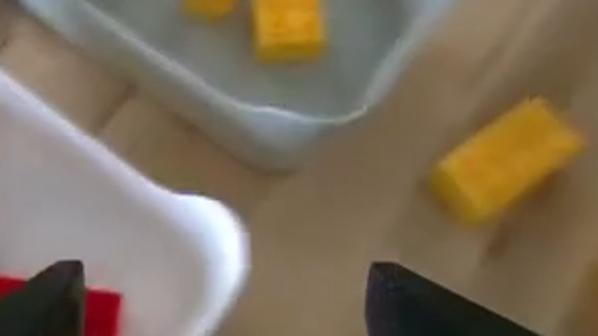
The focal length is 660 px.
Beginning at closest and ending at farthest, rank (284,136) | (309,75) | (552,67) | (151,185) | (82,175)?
(151,185) < (284,136) < (82,175) < (309,75) < (552,67)

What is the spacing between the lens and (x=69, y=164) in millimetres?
284

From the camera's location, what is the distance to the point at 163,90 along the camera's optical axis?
291mm

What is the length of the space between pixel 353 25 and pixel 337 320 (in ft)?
0.491

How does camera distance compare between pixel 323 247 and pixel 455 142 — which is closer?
pixel 323 247

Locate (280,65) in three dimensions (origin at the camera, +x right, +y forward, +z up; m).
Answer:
(-0.010, 0.330, 0.051)

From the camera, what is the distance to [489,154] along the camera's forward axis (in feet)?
1.047

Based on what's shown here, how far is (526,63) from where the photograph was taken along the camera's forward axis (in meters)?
0.366

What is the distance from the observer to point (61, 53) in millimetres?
310

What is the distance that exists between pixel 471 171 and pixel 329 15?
0.346 ft

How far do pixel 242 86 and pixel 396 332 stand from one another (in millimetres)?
236

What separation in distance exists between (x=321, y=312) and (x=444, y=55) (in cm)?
15.1

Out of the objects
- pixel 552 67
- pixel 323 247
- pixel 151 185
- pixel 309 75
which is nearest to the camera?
pixel 151 185

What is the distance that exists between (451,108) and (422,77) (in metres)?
0.021

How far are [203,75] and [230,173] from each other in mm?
51

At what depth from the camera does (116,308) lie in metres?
0.247

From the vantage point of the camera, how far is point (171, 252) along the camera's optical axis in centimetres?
28.4

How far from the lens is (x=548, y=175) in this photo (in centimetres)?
34.5

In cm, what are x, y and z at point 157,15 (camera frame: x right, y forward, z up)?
(-7.2, 32.6, 7.7)

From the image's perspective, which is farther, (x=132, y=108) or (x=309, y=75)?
(x=309, y=75)

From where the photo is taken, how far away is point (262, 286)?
0.964 feet

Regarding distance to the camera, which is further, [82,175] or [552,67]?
[552,67]

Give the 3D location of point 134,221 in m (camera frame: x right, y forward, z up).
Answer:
(-0.073, 0.284, -0.024)
